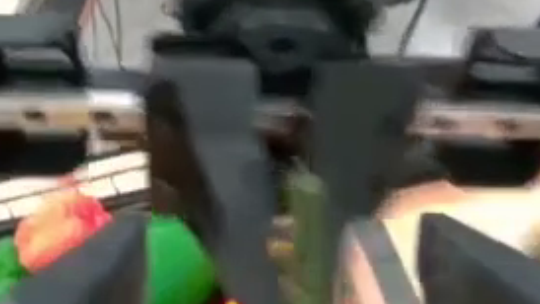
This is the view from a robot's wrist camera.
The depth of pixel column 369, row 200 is 0.169 m.
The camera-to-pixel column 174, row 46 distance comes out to 0.178 m.
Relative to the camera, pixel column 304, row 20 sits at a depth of 0.183 m.
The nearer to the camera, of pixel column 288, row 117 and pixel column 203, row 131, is pixel column 203, row 131.
